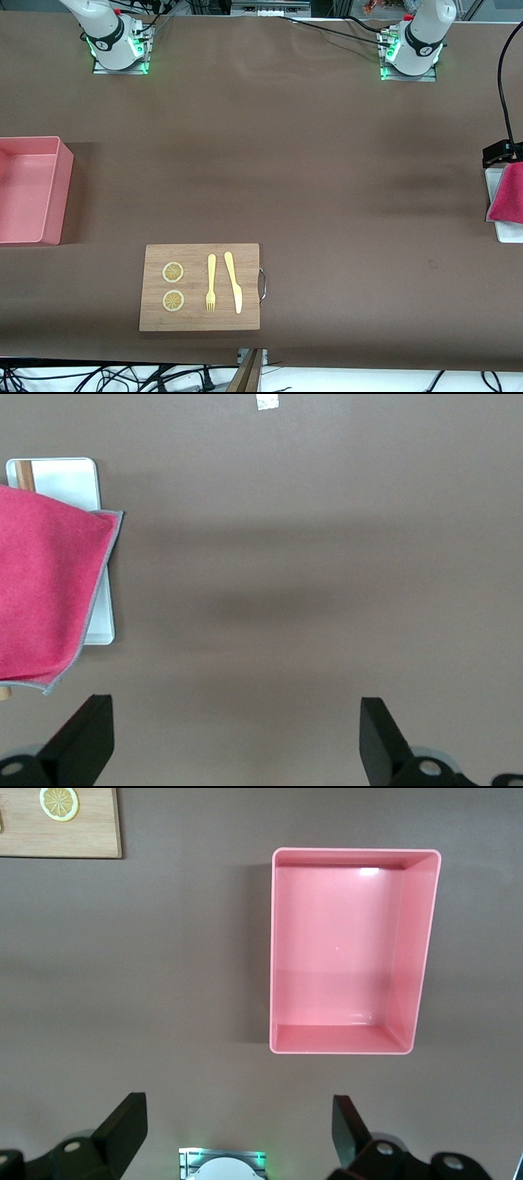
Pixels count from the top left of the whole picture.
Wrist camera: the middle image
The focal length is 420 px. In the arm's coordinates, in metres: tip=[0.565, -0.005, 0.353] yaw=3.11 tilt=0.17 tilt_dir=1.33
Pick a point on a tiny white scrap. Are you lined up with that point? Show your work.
Tiny white scrap: at (267, 394)
Spot straight below the gripper: (266, 521)
Offset right in the image ≈ 0.004 m
Offset up in the image ≈ 0.149 m
Image right, in the arm's axes = (cos(yaw), sin(yaw)) = (cos(3.11), sin(3.11)) = (-1.000, 0.032)
Image up, in the arm's axes = (-sin(yaw), cos(yaw)) = (-0.032, -1.000)
Move = offset right × image right + offset up × image up = 0.004 × (-1.000, 0.032) + 0.149 × (-0.032, -1.000) = (-0.009, -0.149) m
New position = tip + move = (0.565, -0.005) + (-0.009, -0.149) = (0.556, -0.154) m
Distance to move = √((-0.009)² + (-0.149)²) = 0.149 m
Lined up (within 0.02 m)? 0.149 ≥ 0.02, so no
